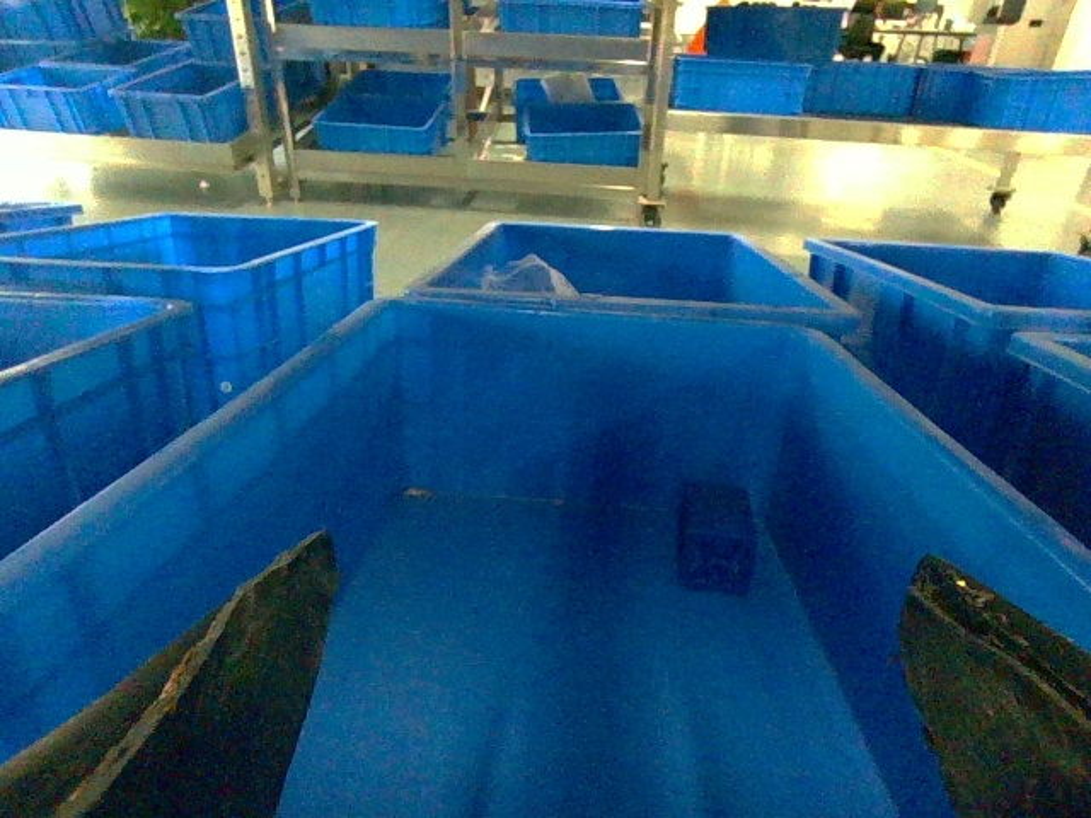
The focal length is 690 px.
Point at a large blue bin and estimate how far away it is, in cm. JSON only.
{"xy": [645, 285], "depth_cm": 95.8}
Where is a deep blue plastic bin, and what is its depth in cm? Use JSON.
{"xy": [941, 307], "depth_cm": 56.4}
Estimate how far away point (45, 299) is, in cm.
48.1
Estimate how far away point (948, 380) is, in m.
0.56
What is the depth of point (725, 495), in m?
0.47
